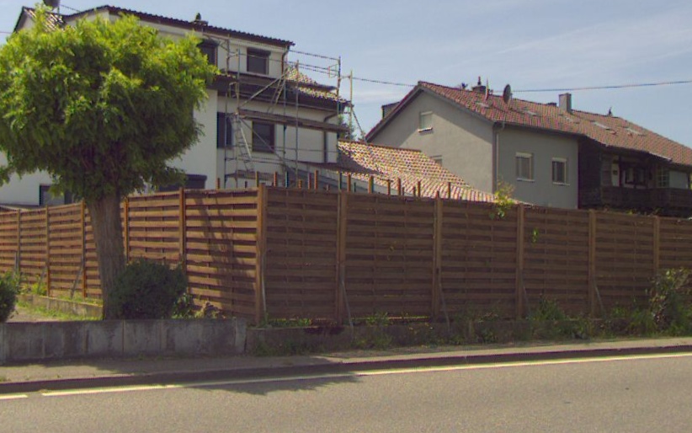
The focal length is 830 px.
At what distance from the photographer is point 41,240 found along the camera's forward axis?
54.5 ft

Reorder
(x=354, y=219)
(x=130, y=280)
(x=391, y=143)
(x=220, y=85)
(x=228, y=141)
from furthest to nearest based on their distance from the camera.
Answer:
(x=391, y=143) > (x=228, y=141) > (x=220, y=85) > (x=354, y=219) > (x=130, y=280)

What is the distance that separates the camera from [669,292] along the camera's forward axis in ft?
53.3

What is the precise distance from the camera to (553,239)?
49.7ft

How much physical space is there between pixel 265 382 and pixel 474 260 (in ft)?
19.3

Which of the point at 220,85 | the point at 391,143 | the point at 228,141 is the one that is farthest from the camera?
the point at 391,143

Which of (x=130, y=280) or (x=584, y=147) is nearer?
(x=130, y=280)

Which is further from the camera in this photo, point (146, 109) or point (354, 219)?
point (354, 219)

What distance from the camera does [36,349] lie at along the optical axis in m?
9.37

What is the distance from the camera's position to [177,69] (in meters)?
10.7

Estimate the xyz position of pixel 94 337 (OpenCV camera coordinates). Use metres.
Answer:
(-3.07, 1.42, 9.78)

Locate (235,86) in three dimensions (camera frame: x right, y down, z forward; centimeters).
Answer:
(-400, -447, 2961)

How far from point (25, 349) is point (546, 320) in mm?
8633

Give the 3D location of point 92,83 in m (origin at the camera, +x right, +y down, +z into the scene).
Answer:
(-3.02, -1.53, 9.58)

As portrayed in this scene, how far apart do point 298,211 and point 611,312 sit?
22.3ft

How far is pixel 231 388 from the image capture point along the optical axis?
8.43m

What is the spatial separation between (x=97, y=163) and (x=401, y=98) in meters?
36.1

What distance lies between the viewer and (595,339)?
43.4ft

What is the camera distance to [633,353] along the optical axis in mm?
12662

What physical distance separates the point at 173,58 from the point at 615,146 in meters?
39.4

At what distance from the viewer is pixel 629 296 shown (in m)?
16.5

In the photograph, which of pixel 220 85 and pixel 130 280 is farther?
pixel 220 85

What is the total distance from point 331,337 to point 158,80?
163 inches
